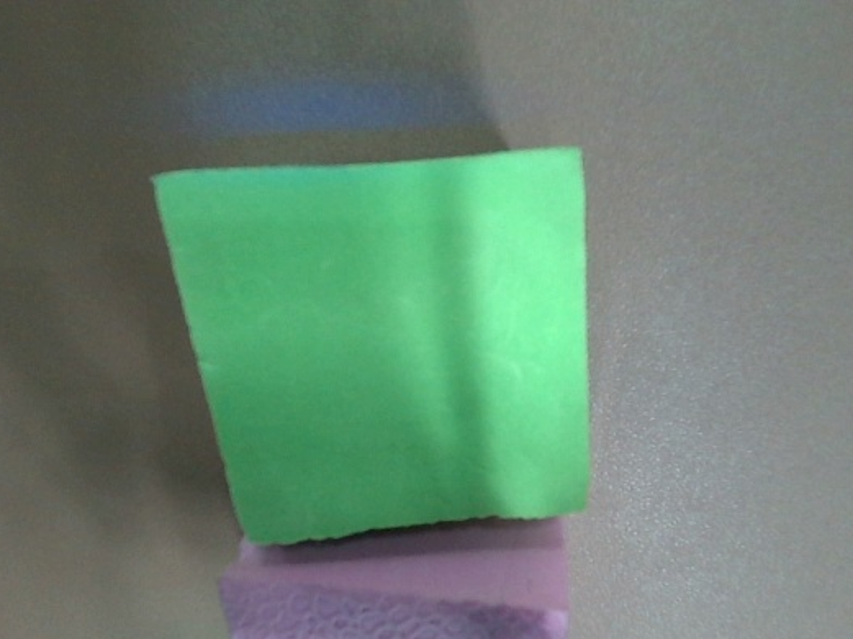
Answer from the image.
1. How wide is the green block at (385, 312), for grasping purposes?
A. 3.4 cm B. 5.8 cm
B
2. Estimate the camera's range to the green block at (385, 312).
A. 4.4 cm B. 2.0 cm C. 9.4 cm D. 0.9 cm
C
